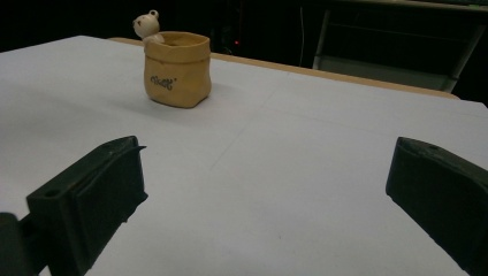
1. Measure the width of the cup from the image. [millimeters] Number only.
77
